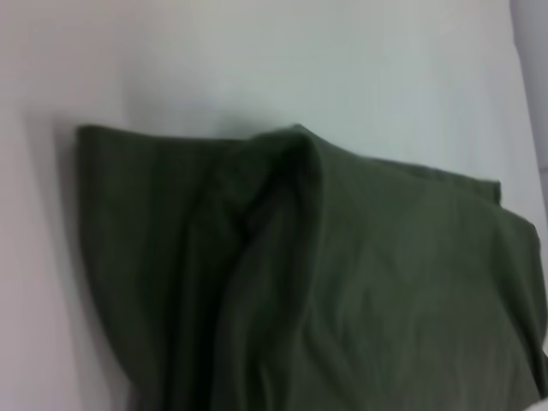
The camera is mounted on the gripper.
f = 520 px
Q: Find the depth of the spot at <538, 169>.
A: Around 82.6 cm.
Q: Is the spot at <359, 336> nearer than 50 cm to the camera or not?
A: Yes.
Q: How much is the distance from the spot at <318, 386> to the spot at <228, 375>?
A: Around 6.8 cm.
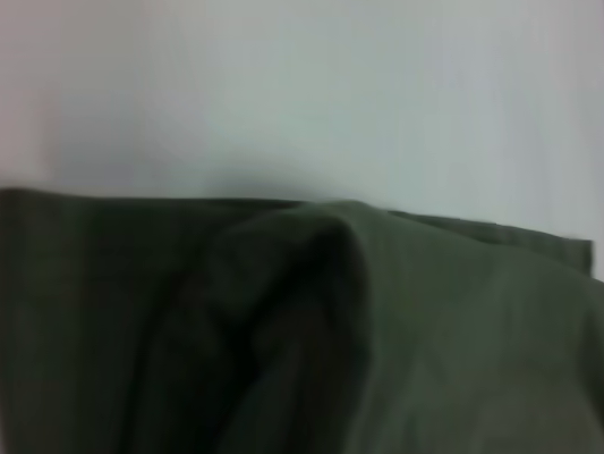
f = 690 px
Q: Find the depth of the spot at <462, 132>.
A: Around 39.8 cm.
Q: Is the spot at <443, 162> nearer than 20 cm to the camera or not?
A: No.
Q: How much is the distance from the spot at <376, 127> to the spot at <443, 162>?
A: Around 7.0 cm.
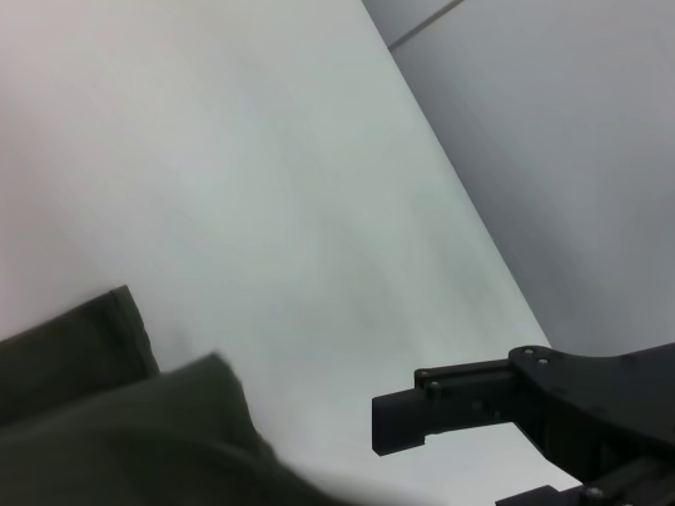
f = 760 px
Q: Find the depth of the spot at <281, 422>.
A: Around 36.2 cm.
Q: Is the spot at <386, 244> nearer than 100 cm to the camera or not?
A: Yes.
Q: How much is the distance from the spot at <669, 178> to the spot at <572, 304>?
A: Around 12.6 cm.
